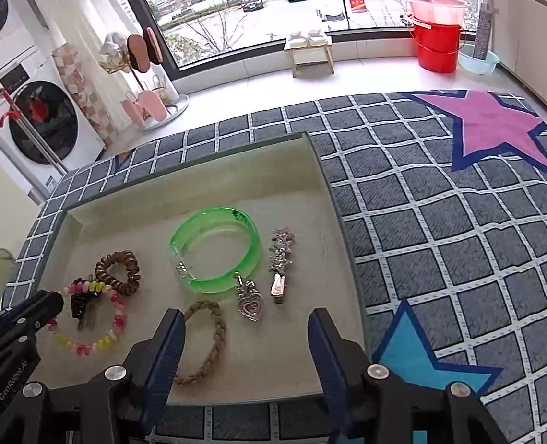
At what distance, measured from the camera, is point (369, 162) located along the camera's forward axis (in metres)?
0.262

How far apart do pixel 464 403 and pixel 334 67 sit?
1882 mm

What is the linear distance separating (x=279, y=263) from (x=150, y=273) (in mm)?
114

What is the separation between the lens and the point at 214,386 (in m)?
0.165

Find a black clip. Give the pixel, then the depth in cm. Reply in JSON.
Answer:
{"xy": [79, 302], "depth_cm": 21.5}

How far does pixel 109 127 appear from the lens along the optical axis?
165.0 cm

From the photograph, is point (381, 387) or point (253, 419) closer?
point (381, 387)

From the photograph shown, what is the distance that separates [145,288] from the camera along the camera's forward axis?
0.226 metres

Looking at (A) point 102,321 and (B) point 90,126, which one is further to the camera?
(B) point 90,126

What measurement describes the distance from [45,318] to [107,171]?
0.267 metres

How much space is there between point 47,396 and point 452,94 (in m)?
0.446

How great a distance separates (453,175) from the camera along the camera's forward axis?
0.748 ft

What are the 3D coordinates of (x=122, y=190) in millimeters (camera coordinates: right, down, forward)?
(-157, -35, 280)

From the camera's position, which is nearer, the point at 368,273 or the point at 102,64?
the point at 368,273

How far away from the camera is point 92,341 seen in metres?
0.202

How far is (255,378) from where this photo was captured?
165mm

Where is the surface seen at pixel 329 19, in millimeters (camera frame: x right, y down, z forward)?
(383, -1281, 1524)

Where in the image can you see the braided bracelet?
(210, 344)

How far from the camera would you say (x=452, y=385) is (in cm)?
6.3
